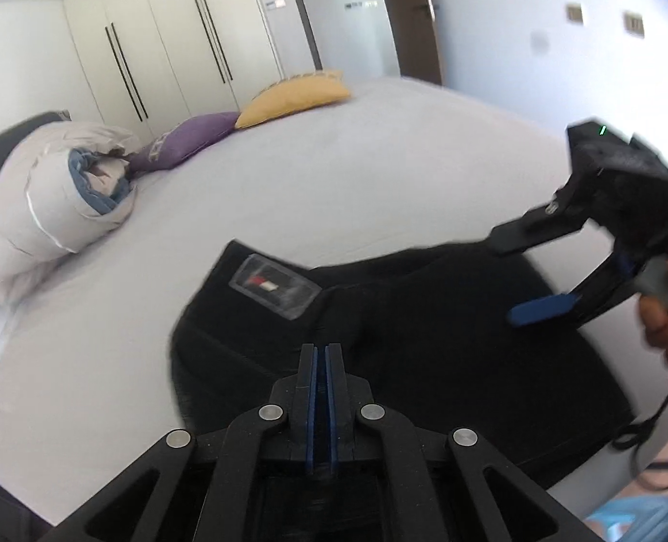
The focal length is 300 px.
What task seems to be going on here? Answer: folding clothing
Tell me how much more distant the spot at (211, 153) is than the black pants located at (425, 332). Roughly is fine. Reply in plain English. Answer: From the viewpoint, the spot at (211, 153) is farther than the black pants located at (425, 332) by approximately 71 cm.
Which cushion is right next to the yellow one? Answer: the purple cushion
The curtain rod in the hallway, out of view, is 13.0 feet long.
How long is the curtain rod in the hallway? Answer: 13.0 feet
closest to cam between the spot at (386, 478) and the spot at (113, 322)? Reply in plain English. Answer: Comparing the spot at (386, 478) and the spot at (113, 322), the smaller distance from the camera belongs to the spot at (386, 478).
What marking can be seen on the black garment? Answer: It has a rectangular patch with a small red and white mark on it.
